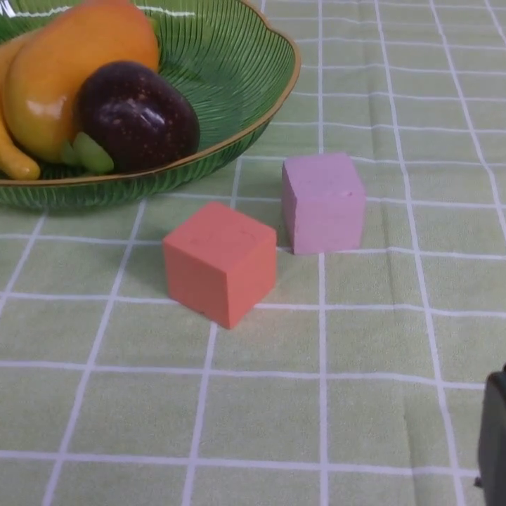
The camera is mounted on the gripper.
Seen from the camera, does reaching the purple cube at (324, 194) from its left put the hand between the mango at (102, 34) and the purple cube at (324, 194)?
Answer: yes
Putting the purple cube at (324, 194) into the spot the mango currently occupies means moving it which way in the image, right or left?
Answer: left
